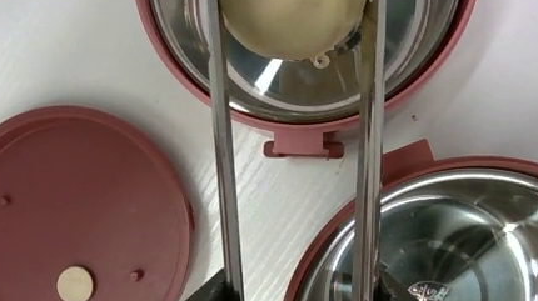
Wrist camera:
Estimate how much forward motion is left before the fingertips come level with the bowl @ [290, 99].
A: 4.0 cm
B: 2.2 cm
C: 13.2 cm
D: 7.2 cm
C
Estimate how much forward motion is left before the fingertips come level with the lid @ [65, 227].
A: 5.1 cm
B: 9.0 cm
B
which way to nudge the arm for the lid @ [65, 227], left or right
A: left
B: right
A
